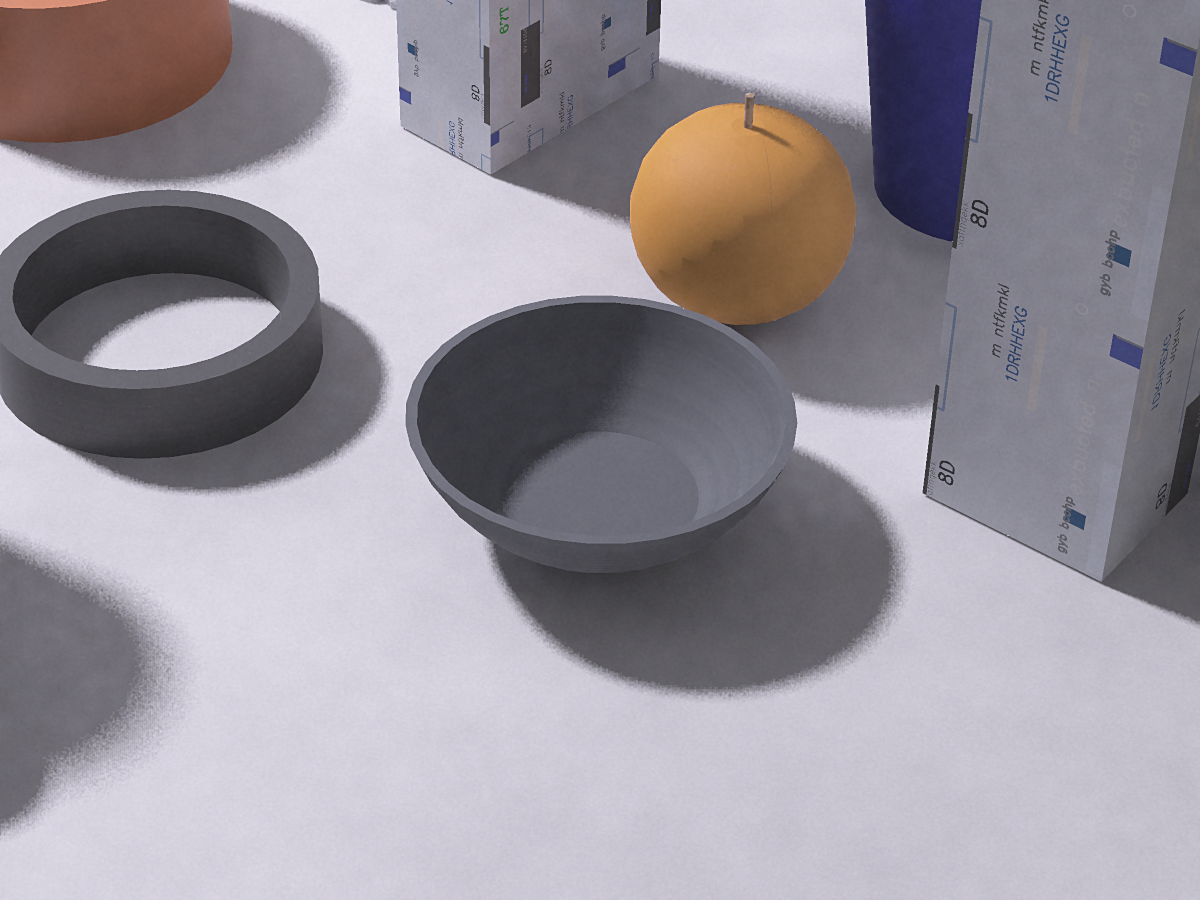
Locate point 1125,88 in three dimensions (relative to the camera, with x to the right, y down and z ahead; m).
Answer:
(0.119, -0.082, 0.631)

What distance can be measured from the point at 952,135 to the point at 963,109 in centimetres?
1.1

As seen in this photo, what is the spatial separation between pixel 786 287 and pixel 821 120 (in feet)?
0.419

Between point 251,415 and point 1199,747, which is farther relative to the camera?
point 251,415

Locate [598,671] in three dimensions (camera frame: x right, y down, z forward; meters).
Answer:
(0.000, 0.055, 0.689)

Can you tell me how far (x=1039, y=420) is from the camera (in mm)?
700

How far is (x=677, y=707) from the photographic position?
67.9cm

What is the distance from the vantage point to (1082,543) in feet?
2.339

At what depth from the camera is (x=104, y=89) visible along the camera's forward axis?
2.805 feet

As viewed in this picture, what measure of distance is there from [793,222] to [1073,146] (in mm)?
125

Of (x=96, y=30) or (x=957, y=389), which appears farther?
(x=96, y=30)

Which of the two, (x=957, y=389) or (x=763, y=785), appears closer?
(x=763, y=785)

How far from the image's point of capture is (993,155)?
2.184 feet

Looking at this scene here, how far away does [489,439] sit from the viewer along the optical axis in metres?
0.742

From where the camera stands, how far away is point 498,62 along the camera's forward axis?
0.830 meters

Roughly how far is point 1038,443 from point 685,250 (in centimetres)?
11.9

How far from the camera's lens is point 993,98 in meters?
0.657
